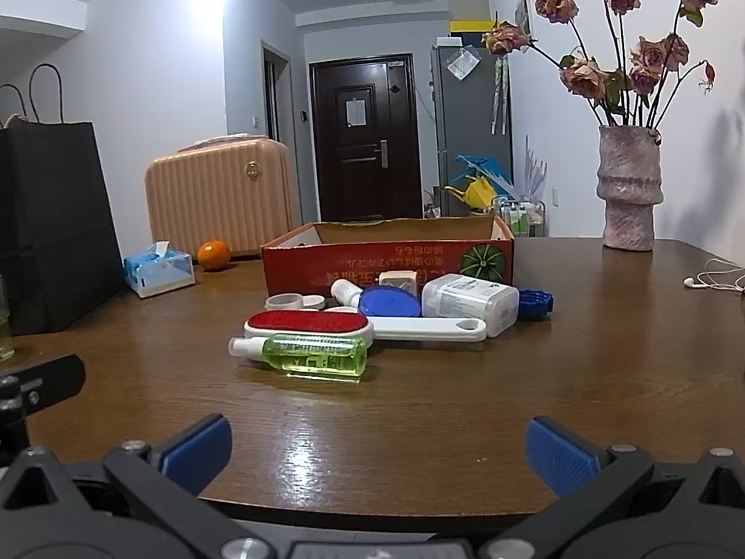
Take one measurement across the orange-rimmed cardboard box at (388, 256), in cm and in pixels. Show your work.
Actual size ~ 32.3 cm
Edge pixels: (263, 262), (513, 251)
Size in pixels = sqrt((513 - 263)**2 + (262 - 251)**2) = 250 px
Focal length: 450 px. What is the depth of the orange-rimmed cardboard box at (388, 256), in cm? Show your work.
Distance from the camera = focal length * actual size / size in pixels = 450 * 32.3 / 250 = 58.1 cm
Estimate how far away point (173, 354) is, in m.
0.444
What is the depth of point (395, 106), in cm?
467.7
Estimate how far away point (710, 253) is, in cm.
75.2
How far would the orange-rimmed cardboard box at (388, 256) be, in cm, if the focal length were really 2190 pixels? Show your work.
Distance from the camera = focal length * actual size / size in pixels = 2190 * 32.3 / 250 = 282.9 cm
